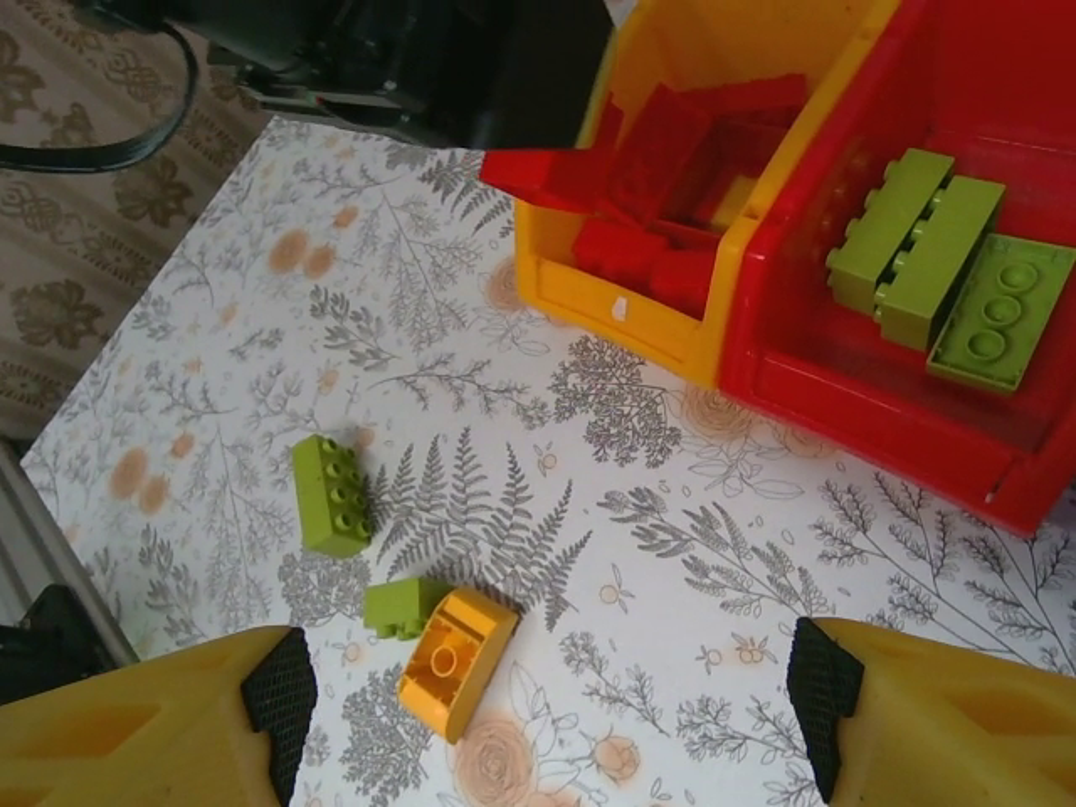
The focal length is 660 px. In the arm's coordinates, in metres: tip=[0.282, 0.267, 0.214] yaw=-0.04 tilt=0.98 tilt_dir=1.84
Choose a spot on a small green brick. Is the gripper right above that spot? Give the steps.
Small green brick: at (404, 602)
Spot straight below the gripper: (763, 702)
Offset right in the image ≈ -0.149 m
Offset up in the image ≈ 0.047 m
Image right, in the arm's axes = (cos(yaw), sin(yaw)) = (cos(-0.04), sin(-0.04)) = (0.999, -0.040)
Image up, in the arm's axes = (-sin(yaw), cos(yaw)) = (0.040, 0.999)
Move = offset right · image right + offset up · image up = -0.149 · (0.999, -0.040) + 0.047 · (0.040, 0.999) = (-0.147, 0.053) m
Goal = tip + move = (0.282, 0.267) + (-0.147, 0.053) = (0.135, 0.320) m
Length of the move = √((-0.147)² + 0.053²) = 0.156 m
Lined up (within 0.02 m)? 0.156 ≥ 0.02, so no
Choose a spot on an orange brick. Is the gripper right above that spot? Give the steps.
Orange brick: at (456, 658)
Spot straight below the gripper: (763, 702)
Offset right in the image ≈ -0.127 m
Offset up in the image ≈ 0.022 m
Image right, in the arm's axes = (cos(yaw), sin(yaw)) = (cos(-0.04), sin(-0.04)) = (0.999, -0.040)
Image up, in the arm's axes = (-sin(yaw), cos(yaw)) = (0.040, 0.999)
Move = offset right · image right + offset up · image up = -0.127 · (0.999, -0.040) + 0.022 · (0.040, 0.999) = (-0.126, 0.027) m
Goal = tip + move = (0.282, 0.267) + (-0.126, 0.027) = (0.156, 0.294) m
Length of the move = √((-0.126)² + 0.027²) = 0.129 m
Lined up (within 0.02 m)? 0.129 ≥ 0.02, so no
